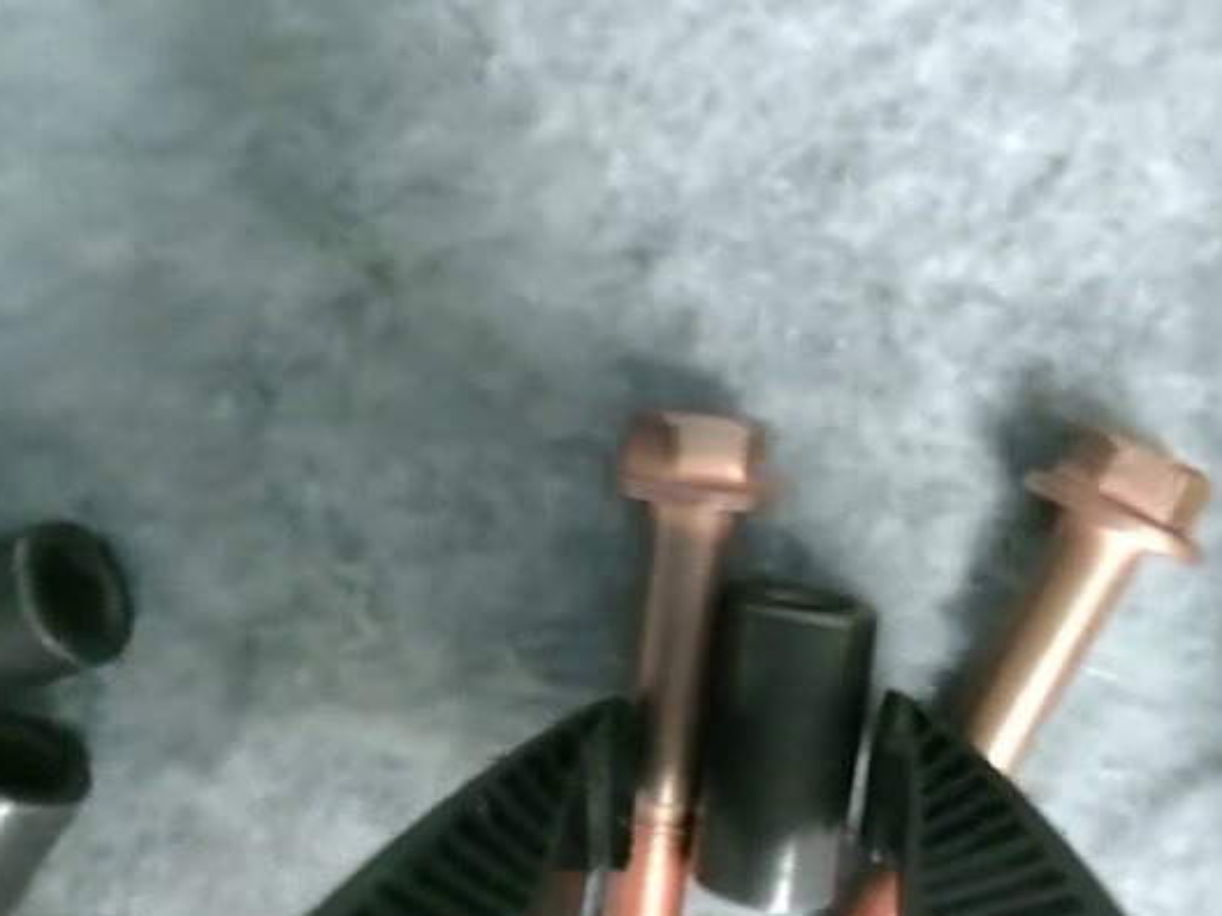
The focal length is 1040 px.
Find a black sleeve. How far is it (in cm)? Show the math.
Pixel: (784, 733)
Endpoints: (768, 911), (798, 586)
Size in the image = √((798 - 768)² + (911 - 586)²) = 326 px
True size ≈ 3.5 cm
Distance = focal length · true size / size in the image = 1040 · 3.5 / 326 = 11.2 cm
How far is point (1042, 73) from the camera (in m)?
0.11
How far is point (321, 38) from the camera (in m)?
0.12
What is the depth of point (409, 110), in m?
0.12
